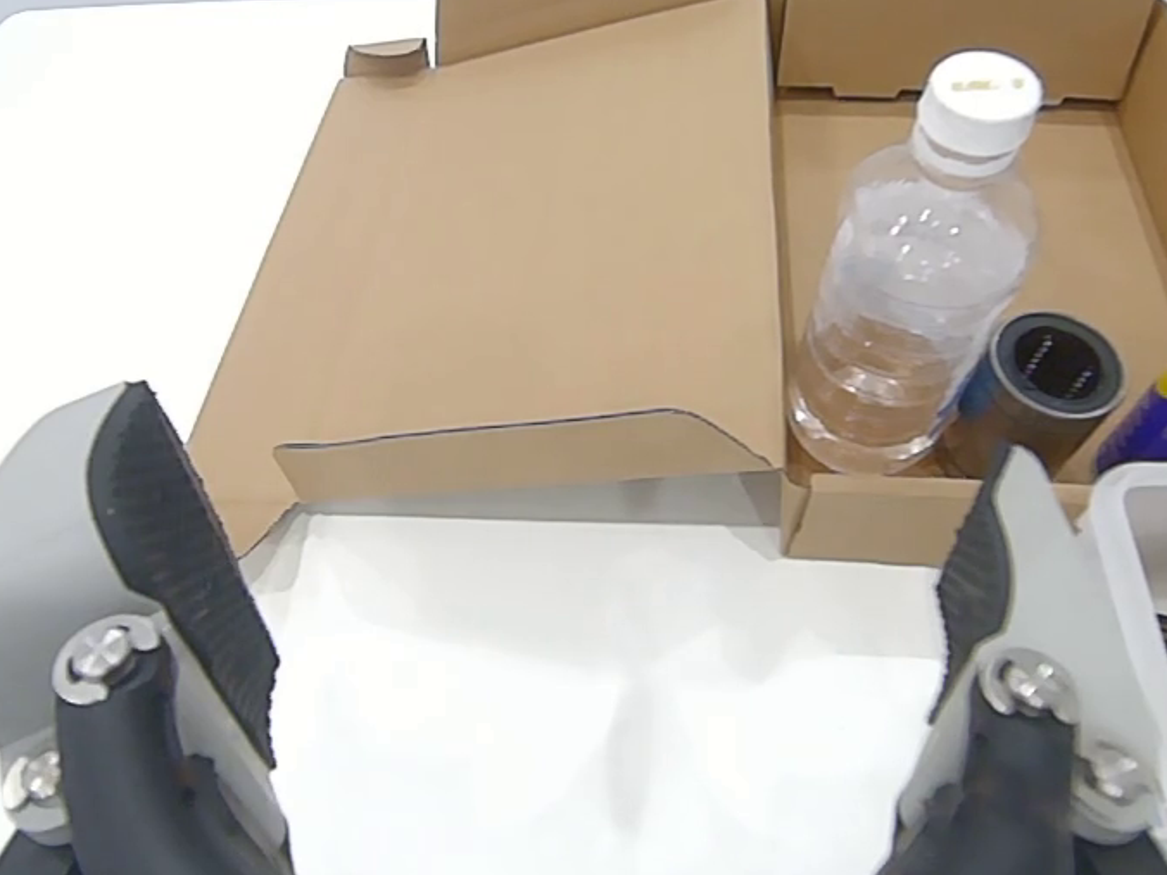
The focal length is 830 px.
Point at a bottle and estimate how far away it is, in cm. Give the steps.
Pixel: (931, 258)
Edge pixels: (835, 237), (1015, 291)
Size in pixels = √((1015 - 835)² + (291 - 237)²) = 188 px
Actual size ≈ 6.0 cm
Depth = focal length · actual size / size in pixels = 830 · 6.0 / 188 = 26.5 cm
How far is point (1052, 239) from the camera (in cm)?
43.2
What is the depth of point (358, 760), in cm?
31.3
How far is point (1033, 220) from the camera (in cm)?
26.2
